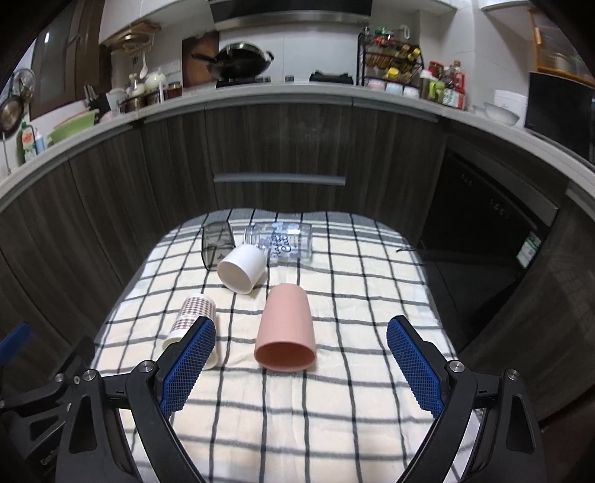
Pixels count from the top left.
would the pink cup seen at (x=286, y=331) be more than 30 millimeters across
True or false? True
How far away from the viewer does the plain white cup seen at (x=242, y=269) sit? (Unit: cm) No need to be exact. Around 34 centimeters
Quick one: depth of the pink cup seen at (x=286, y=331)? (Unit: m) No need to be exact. Around 0.24 meters
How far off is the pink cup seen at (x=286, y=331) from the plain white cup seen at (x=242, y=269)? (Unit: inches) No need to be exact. Around 5 inches
